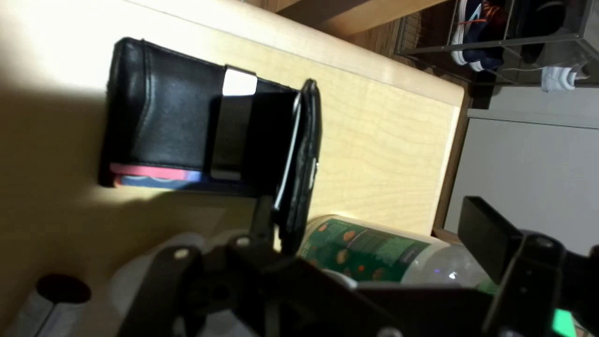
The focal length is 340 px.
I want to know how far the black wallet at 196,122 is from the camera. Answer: 19.6 centimeters
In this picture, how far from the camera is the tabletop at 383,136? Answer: 31.0 centimeters
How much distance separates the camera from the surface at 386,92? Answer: 30.0 centimeters
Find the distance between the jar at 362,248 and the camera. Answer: 24.1 centimeters
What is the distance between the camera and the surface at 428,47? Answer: 138.9 centimeters
